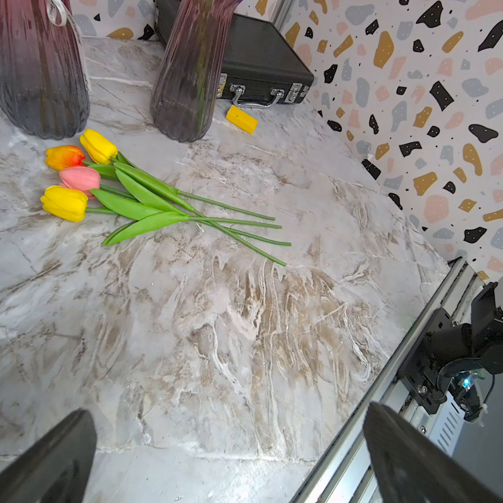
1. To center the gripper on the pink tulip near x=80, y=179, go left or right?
Left.
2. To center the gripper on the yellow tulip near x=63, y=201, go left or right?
Left.
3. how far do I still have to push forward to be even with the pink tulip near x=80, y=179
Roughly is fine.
Approximately 26 cm.
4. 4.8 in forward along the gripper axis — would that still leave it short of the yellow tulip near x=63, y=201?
Yes.
